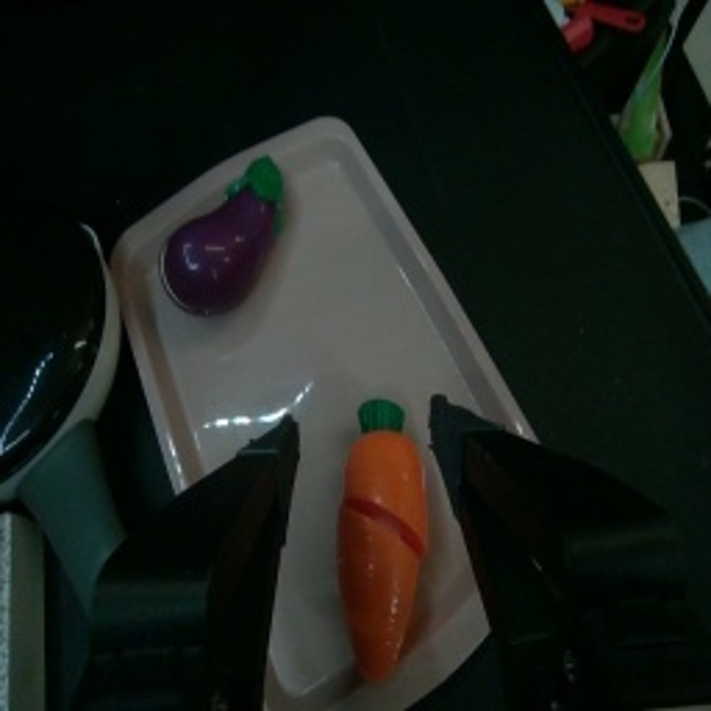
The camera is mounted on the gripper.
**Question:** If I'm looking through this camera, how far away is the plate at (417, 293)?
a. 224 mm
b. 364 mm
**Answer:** a

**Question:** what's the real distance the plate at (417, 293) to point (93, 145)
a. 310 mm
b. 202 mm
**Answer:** b

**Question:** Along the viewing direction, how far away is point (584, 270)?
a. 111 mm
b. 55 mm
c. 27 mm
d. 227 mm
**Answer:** d

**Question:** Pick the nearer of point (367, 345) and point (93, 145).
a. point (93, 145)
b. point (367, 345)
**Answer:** b

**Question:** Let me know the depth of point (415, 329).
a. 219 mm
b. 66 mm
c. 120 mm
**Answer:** a

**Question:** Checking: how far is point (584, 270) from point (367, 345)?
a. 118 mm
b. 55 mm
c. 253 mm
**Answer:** a

